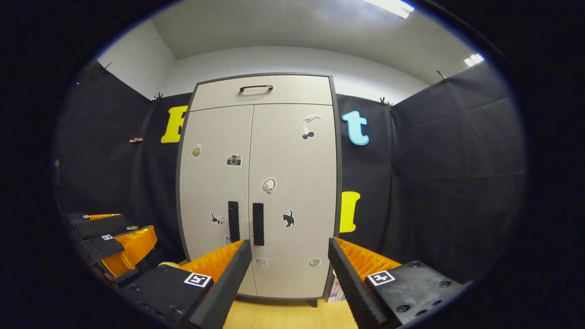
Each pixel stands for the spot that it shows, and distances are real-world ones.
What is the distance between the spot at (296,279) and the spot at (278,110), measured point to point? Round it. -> Approx. 63 cm.
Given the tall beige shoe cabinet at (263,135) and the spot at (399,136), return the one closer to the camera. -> The tall beige shoe cabinet at (263,135).
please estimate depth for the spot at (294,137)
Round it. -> Approx. 46 cm.
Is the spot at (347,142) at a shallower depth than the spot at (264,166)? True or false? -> False.
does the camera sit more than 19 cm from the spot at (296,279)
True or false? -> True.
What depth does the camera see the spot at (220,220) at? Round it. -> Approx. 42 cm.
